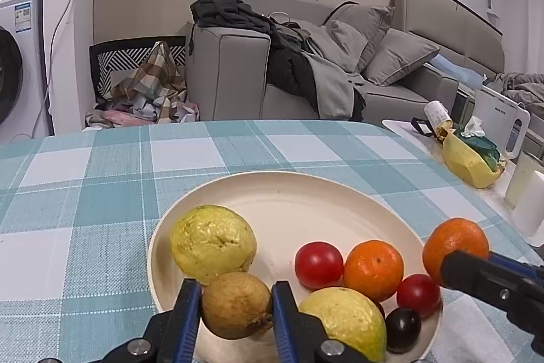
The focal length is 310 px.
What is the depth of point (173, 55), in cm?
149.6
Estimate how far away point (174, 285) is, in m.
0.182
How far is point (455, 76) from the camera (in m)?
1.515
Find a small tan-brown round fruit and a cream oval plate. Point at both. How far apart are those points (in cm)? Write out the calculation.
Small tan-brown round fruit: at (237, 302), depth ≈ 10.7 cm
Cream oval plate: at (292, 210), depth ≈ 25.7 cm
Gap in the image plane ≈ 5.8 cm
Depth gap = 25.7 - 10.7 = 15.0 cm
Distance = √(gap in the image plane² + depth gap²) = √(5.8² + 15.0²) = 16.1 cm
